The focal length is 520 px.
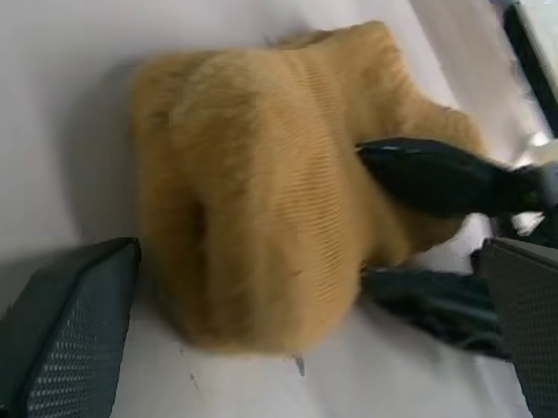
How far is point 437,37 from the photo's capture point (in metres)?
0.33

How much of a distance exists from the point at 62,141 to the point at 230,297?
0.140 ft

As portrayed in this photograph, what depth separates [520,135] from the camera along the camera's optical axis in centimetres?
41.5

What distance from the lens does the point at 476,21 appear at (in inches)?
16.99

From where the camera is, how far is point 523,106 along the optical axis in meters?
0.45

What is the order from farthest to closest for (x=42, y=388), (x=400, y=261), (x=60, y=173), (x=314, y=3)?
(x=314, y=3)
(x=400, y=261)
(x=60, y=173)
(x=42, y=388)

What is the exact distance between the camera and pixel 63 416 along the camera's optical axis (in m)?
0.07

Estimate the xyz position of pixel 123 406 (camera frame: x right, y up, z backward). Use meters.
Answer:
(-0.027, -0.034, -0.088)

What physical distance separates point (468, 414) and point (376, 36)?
0.14 meters

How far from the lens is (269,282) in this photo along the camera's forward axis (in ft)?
0.32

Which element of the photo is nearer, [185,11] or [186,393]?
[186,393]

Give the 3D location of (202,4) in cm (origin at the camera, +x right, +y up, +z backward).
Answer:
(-2.2, 5.9, -15.1)

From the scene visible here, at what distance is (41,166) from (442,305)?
0.388 ft

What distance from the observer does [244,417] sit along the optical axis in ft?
0.35

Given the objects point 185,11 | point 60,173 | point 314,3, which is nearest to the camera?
point 60,173

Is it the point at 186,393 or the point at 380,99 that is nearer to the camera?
the point at 186,393

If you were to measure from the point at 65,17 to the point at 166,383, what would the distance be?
76 mm

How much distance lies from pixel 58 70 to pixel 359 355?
0.11 m

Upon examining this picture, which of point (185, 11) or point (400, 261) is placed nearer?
point (185, 11)

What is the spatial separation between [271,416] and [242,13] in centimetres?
12.2

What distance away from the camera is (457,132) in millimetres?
200

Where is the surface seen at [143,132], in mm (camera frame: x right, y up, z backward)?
(-26, 15, -100)

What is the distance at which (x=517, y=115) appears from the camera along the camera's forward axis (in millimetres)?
433
